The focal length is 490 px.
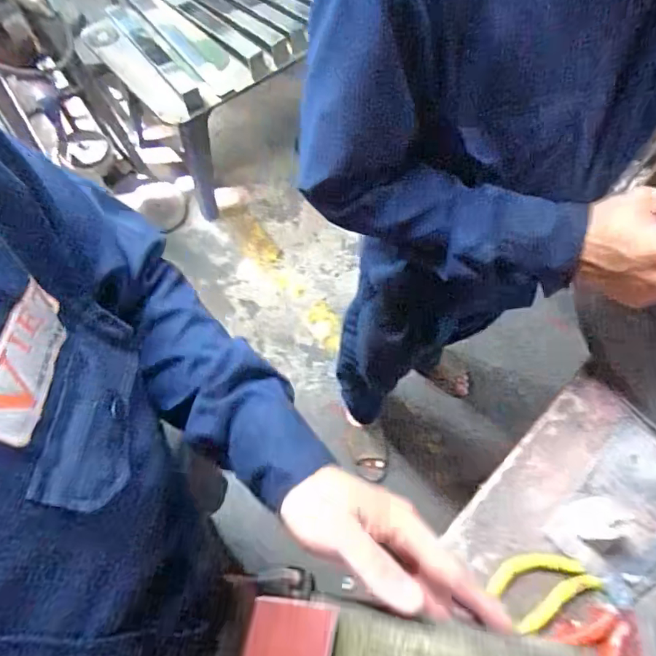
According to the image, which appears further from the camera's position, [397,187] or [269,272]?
[269,272]

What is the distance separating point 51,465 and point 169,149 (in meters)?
1.917

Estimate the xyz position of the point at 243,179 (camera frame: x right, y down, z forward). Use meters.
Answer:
(-0.342, -0.616, 1.883)

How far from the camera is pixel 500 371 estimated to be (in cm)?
152.1

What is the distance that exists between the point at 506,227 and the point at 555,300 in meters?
1.130

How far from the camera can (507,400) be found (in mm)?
1503

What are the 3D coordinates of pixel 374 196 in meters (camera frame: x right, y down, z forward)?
(0.045, -0.130, 0.449)

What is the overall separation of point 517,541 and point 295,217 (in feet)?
4.815

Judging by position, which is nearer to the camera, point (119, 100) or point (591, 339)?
point (591, 339)

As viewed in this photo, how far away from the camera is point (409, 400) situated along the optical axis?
1.557 m

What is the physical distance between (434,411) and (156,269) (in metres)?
1.266

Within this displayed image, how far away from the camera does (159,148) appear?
1.918 meters

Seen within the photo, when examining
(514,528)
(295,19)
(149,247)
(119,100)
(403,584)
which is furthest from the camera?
(119,100)

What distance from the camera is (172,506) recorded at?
1.363 ft

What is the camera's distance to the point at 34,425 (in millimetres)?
246

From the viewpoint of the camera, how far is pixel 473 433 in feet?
4.933

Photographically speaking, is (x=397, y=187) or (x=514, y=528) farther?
(x=514, y=528)

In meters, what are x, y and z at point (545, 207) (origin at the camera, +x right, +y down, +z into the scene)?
(0.201, -0.115, 0.432)

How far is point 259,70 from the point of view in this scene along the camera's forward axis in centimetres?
135.1

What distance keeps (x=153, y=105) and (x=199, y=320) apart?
1164 mm

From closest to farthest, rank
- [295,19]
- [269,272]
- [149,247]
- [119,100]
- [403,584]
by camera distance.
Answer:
1. [403,584]
2. [149,247]
3. [295,19]
4. [269,272]
5. [119,100]

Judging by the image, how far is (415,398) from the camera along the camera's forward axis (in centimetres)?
155.8

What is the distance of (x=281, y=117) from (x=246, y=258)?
66.7cm
